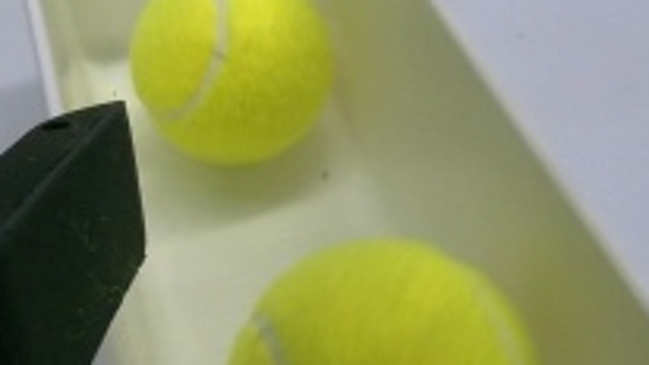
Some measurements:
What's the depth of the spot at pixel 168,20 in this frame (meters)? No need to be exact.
It's 0.21 m away.

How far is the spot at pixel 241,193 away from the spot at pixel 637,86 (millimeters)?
approx 179 mm

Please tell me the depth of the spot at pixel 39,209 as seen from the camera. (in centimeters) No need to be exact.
It's 8 cm away.

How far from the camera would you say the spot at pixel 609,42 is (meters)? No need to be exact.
Approximately 0.31 m.

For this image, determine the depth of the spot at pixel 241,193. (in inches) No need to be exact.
About 10 in from the camera.

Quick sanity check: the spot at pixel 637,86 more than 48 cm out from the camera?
no

